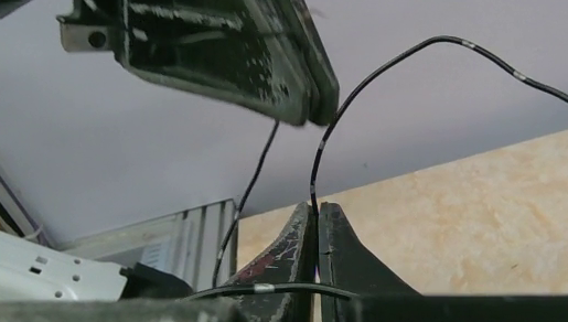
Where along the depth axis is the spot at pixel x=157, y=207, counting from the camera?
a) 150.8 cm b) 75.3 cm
b)
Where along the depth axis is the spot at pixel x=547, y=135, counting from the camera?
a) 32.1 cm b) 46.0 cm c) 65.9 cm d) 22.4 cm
c)
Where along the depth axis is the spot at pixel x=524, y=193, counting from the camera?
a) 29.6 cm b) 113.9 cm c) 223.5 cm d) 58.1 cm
d)
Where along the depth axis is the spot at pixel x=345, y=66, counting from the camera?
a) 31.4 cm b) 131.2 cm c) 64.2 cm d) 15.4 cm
c)
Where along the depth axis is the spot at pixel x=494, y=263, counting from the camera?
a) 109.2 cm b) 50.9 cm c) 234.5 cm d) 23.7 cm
b)
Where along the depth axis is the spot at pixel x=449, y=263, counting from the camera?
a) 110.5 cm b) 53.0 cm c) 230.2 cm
b)
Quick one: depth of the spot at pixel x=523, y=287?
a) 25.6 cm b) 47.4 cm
b)
